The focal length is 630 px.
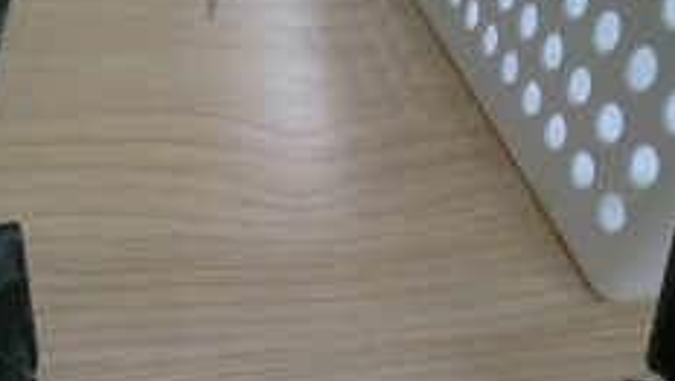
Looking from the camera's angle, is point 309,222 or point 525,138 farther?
point 525,138

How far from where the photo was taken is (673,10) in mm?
138

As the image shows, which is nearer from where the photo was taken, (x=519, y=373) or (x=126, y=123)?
(x=519, y=373)

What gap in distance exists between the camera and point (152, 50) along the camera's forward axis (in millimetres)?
211

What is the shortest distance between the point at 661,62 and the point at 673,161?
21mm

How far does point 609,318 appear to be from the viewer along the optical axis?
0.537ft

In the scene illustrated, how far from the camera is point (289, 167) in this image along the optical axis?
183mm

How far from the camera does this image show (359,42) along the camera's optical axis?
23.7 centimetres

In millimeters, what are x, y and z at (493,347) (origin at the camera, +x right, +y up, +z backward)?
(36, -37, -151)

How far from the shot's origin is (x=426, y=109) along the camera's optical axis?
0.214 metres

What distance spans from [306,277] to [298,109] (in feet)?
0.220

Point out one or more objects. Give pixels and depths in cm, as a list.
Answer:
- basket (664,62): 14.1 cm

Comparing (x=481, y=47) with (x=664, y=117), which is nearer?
(x=664, y=117)

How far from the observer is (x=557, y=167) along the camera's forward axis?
0.180 m

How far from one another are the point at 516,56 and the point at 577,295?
7.3cm

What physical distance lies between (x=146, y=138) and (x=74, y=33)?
59 mm

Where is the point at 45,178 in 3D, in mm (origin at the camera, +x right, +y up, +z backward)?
(-78, 3, -162)

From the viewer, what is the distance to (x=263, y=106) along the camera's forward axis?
200 mm
